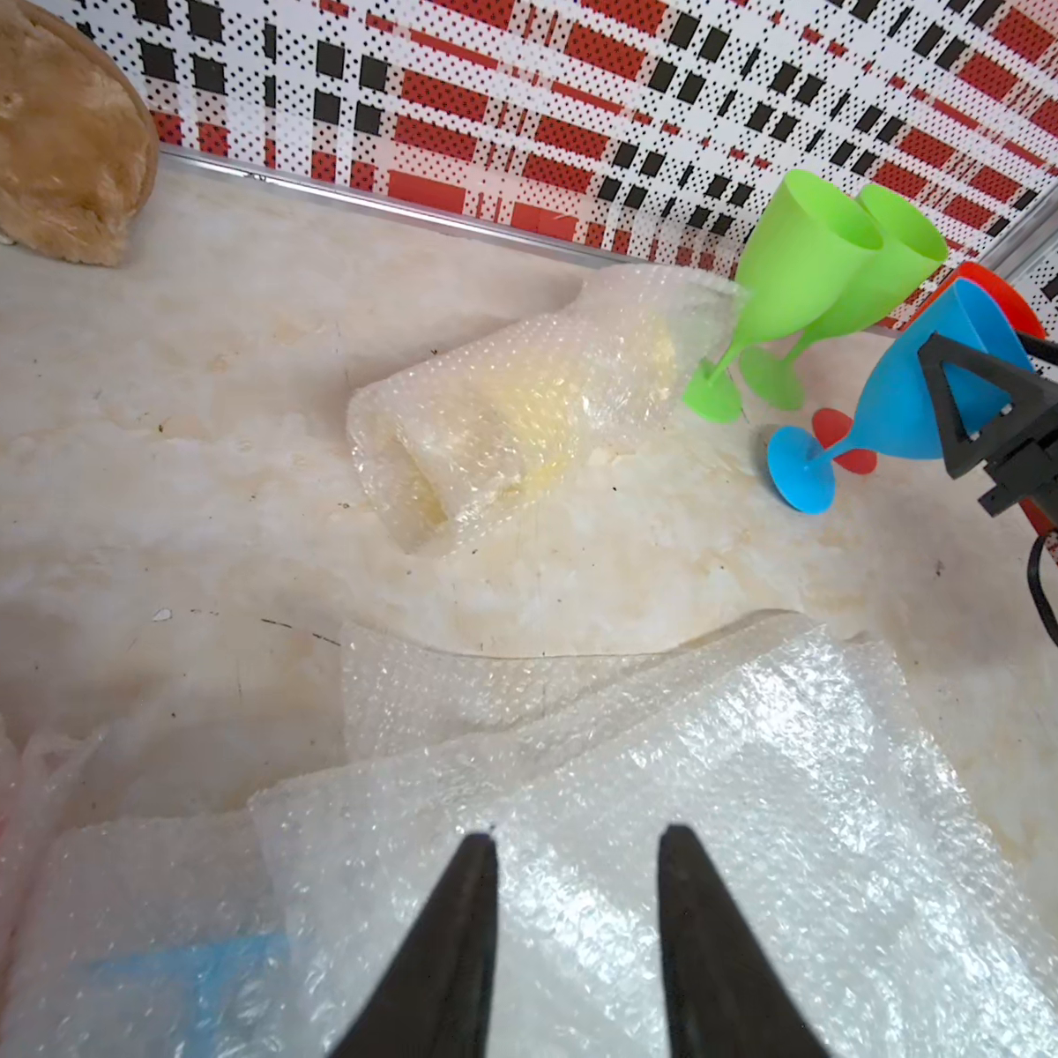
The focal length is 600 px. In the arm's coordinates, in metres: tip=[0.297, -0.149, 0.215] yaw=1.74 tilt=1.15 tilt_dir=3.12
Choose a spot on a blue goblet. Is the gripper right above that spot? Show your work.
Blue goblet: at (899, 411)
Going straight down, the gripper lands at: (382, 944)
Offset right in the picture: about 0.271 m
Offset up in the picture: about 0.282 m
Picture right, in the arm's axes = (cos(yaw), sin(yaw)) = (cos(1.74), sin(1.74)) = (-0.168, 0.986)
Picture up, in the arm's axes = (-sin(yaw), cos(yaw)) = (-0.986, -0.168)
Move = offset right * picture right + offset up * picture up = 0.271 * (-0.168, 0.986) + 0.282 * (-0.986, -0.168) = (-0.324, 0.220) m
Target = tip + move = (0.297, -0.149) + (-0.324, 0.220) = (-0.027, 0.071) m
Distance to move = sqrt((-0.324)^2 + 0.220^2) = 0.392 m
Lined up (within 0.02 m)? 0.392 >= 0.02, so no
